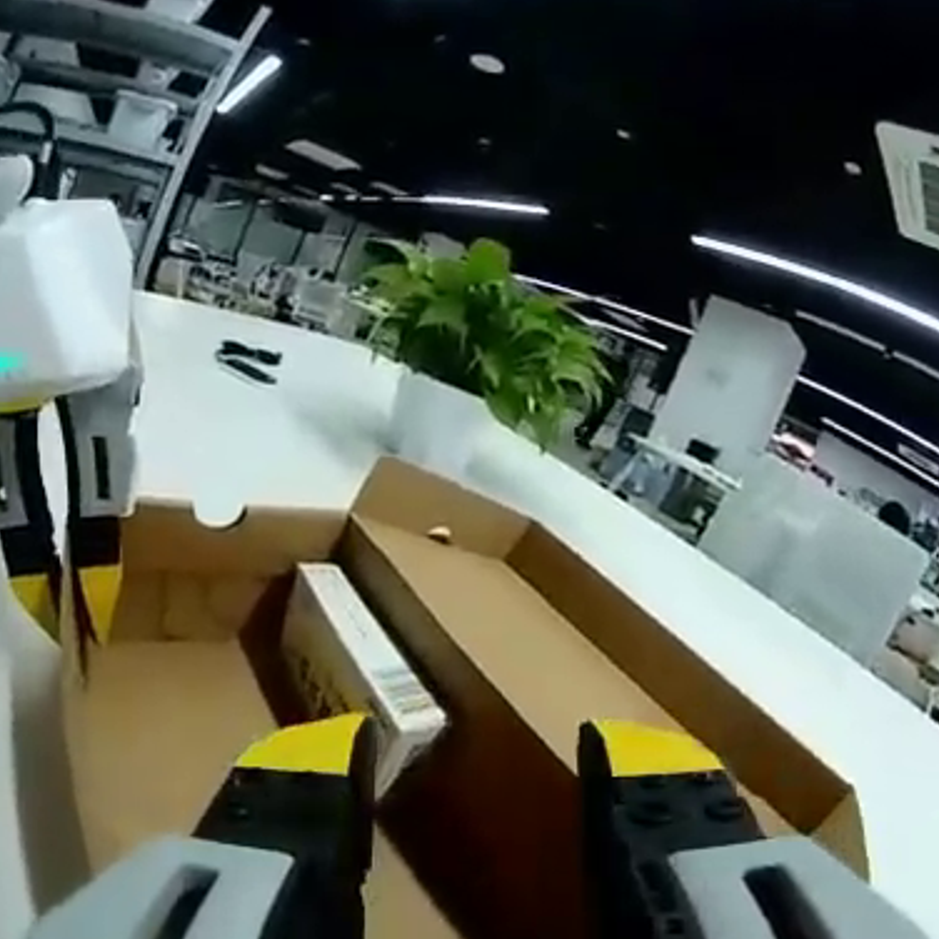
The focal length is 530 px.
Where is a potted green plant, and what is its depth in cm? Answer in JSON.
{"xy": [493, 340], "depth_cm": 66.8}
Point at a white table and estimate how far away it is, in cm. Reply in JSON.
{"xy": [240, 415], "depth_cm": 65.6}
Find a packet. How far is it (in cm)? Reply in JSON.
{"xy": [368, 678], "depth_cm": 21.1}
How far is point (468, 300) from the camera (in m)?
0.658
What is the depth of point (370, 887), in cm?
17.0
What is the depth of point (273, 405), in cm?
75.4
